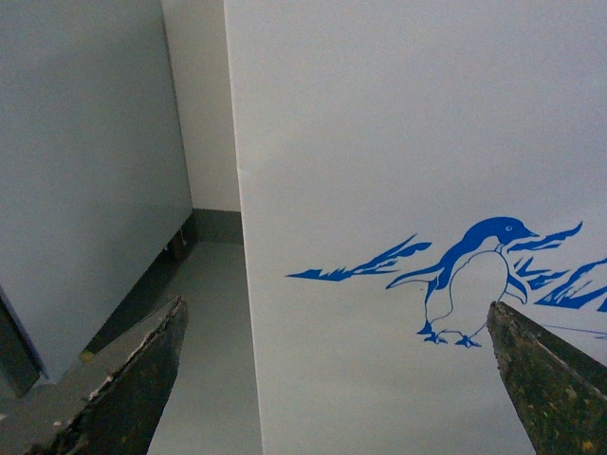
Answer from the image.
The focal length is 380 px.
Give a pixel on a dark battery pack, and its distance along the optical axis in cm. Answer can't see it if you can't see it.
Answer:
can't see it
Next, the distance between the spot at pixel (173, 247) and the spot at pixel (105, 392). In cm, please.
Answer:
94.0cm
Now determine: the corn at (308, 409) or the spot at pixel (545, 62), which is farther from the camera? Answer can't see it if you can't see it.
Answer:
can't see it
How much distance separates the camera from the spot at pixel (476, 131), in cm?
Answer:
23.6cm
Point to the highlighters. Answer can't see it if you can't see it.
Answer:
can't see it
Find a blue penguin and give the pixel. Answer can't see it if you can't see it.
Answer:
(470, 284)
